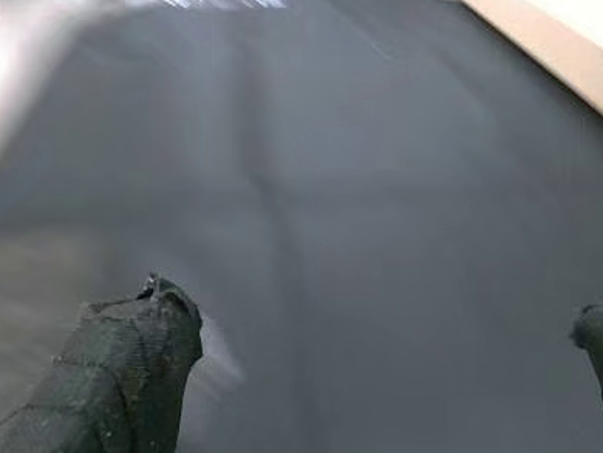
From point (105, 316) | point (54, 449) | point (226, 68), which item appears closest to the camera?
point (54, 449)

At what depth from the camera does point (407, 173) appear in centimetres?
27.9

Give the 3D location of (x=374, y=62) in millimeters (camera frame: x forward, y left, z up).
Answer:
(396, -46, 102)

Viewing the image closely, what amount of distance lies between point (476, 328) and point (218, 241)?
10.2cm

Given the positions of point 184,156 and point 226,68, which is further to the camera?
point 226,68

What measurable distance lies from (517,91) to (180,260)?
0.727 ft

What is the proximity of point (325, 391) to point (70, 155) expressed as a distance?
0.189m

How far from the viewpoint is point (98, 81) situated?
38.2cm

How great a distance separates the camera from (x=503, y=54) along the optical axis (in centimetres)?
40.3

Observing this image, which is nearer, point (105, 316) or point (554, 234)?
point (105, 316)

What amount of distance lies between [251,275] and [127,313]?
138 millimetres

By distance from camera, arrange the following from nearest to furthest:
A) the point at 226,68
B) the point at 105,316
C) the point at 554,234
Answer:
the point at 105,316 < the point at 554,234 < the point at 226,68

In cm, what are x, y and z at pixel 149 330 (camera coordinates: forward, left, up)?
(8.4, 2.0, -1.4)

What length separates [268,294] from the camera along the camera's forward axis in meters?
0.216

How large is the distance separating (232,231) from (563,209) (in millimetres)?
133

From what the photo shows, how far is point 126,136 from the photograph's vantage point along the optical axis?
12.60 inches

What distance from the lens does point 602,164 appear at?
0.279 metres

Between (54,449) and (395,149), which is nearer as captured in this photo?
(54,449)

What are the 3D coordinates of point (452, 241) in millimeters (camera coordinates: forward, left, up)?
(235, -57, -6)

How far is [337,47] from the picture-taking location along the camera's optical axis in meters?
0.422

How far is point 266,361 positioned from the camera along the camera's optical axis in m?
0.191

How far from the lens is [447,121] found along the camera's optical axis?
32.2 centimetres

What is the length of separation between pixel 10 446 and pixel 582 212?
235mm
